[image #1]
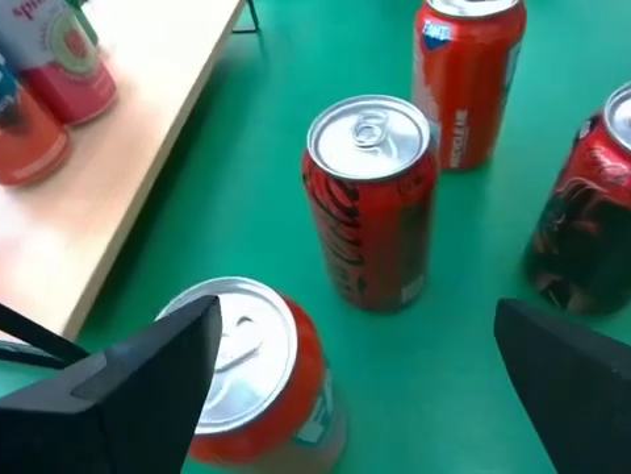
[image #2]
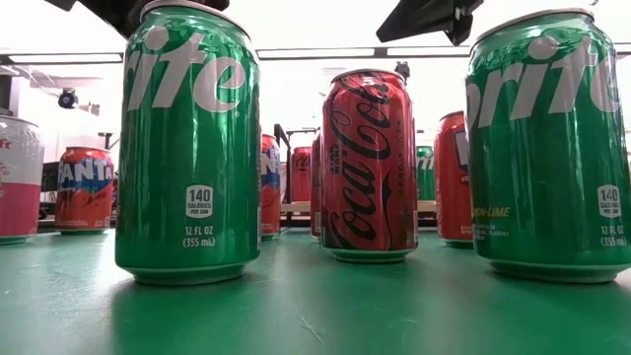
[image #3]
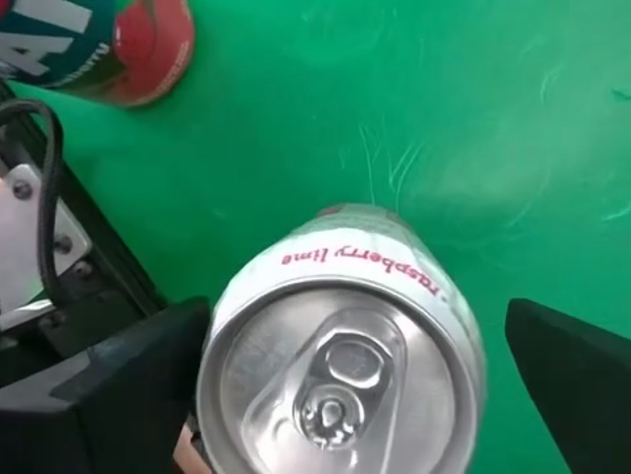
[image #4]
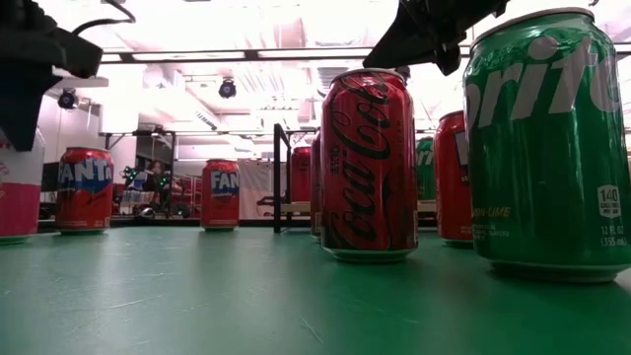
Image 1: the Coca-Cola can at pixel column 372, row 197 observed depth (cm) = 17.9
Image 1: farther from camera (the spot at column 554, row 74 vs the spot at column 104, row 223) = spot at column 554, row 74
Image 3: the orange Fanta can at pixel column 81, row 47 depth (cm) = 13.1
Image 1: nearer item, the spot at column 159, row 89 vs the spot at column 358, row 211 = spot at column 358, row 211
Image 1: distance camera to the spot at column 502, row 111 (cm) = 28.8
